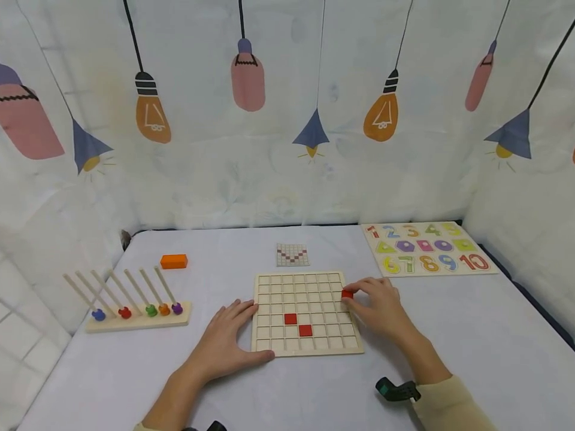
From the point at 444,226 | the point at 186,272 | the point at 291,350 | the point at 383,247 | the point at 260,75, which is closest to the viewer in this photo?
the point at 291,350

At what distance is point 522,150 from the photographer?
689 mm

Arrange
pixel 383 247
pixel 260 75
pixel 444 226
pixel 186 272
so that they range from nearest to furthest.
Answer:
pixel 260 75 < pixel 186 272 < pixel 383 247 < pixel 444 226

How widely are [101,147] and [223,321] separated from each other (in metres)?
0.542

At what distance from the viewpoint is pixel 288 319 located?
0.606 metres

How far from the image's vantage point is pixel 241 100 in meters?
0.641

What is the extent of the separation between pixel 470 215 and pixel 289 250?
1.973 ft

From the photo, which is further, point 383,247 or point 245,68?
point 383,247

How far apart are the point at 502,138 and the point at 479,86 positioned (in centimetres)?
18.5

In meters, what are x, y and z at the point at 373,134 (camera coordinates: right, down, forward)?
(0.212, -0.221, 0.689)

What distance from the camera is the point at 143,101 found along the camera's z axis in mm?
618

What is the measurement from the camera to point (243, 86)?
620 millimetres

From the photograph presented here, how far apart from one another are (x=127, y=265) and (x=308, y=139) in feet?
1.930

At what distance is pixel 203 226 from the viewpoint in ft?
2.835

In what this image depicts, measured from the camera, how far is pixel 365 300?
24.47 inches

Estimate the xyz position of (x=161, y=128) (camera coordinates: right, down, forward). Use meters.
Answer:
(-0.300, -0.230, 0.654)

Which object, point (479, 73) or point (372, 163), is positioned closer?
point (479, 73)

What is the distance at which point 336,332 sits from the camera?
0.582 metres

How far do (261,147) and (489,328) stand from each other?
0.699 metres

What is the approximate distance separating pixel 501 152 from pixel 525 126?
0.274ft

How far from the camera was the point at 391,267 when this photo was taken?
0.737 metres

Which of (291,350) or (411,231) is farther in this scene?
(411,231)

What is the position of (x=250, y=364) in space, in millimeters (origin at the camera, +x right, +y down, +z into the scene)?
(-67, 302, 504)
